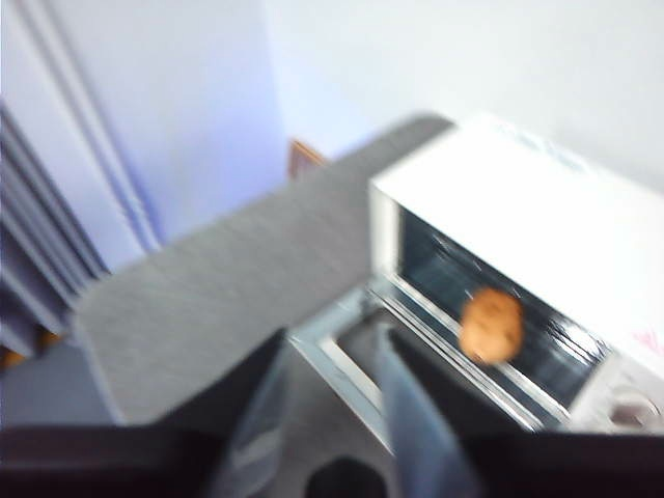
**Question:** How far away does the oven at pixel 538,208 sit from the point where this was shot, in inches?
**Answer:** 19.7 inches

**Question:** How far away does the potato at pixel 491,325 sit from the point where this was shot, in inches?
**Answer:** 18.9 inches

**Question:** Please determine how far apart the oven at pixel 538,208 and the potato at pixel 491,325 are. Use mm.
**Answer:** 136 millimetres

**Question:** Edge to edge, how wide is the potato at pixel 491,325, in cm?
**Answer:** 6.2 centimetres

